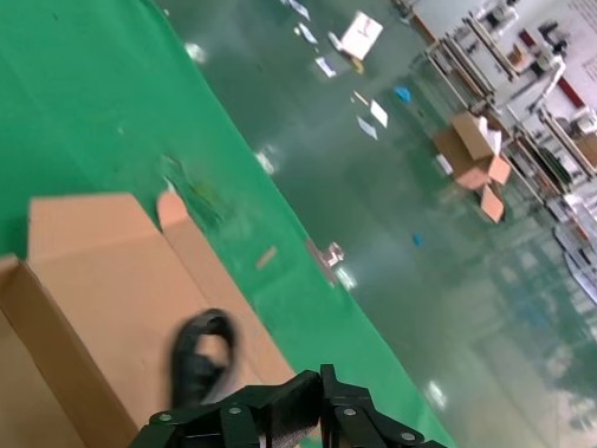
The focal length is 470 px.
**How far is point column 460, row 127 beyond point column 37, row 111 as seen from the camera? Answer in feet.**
11.0

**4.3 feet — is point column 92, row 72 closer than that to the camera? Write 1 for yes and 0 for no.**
1

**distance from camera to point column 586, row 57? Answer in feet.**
20.4

